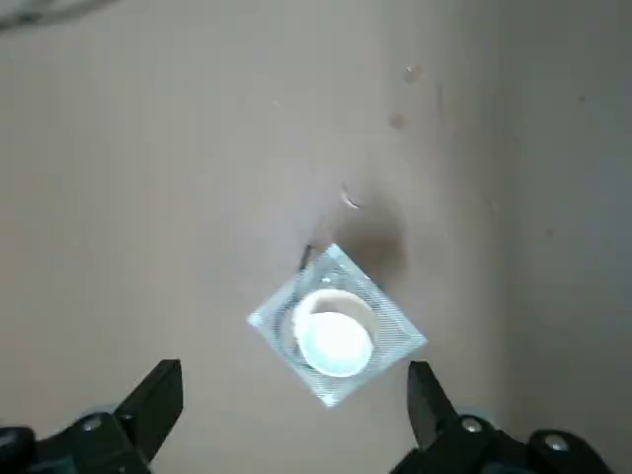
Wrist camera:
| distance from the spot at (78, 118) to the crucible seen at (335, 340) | 455 mm |
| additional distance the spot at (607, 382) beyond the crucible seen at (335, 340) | 111 mm |
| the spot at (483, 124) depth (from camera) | 421 mm |
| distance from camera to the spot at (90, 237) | 555 mm |
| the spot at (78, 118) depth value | 513 mm |
